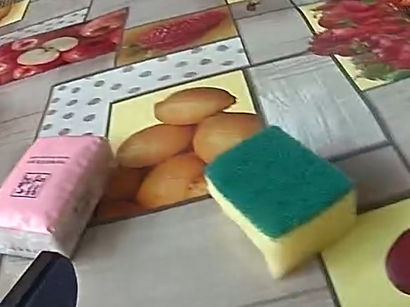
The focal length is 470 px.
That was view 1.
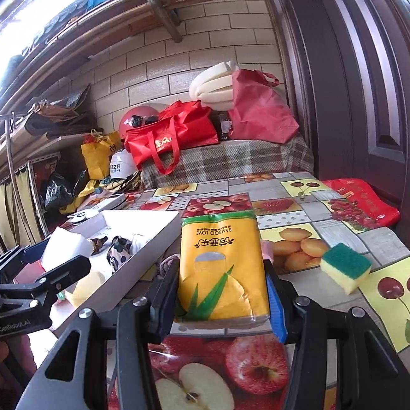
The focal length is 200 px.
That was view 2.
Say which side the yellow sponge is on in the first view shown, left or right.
right

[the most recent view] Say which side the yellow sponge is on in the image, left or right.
right

